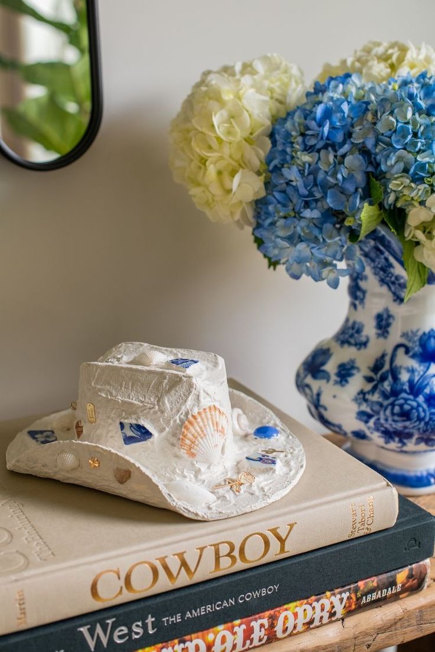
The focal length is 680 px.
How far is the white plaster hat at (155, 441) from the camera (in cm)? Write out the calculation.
Edge pixels: (33, 423), (290, 490)
Actual size ≈ 20.7 cm
Apparent size = √((290 - 33)² + (490 - 423)²) = 266 px
Depth = focal length · actual size / apparent size = 680 · 20.7 / 266 = 52.9 cm
